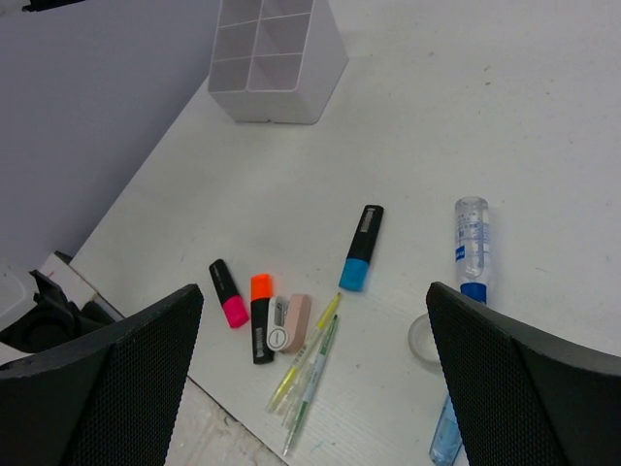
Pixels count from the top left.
- To center the gripper on the blue highlighter @ (363, 243), go left or right? Format: JSON
- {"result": "right"}
- How far ahead along the tool axis is the blue highlighter @ (363, 243) from the TCP? [centimetres] Format: JSON
- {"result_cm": 18.7}
- how far is the hand from the pen @ (305, 351) at the finger tips
[centimetres] Format: JSON
- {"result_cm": 27.4}
- Fingertips: closer than 40 cm to the pink highlighter @ (234, 306)? Format: JSON
- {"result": true}
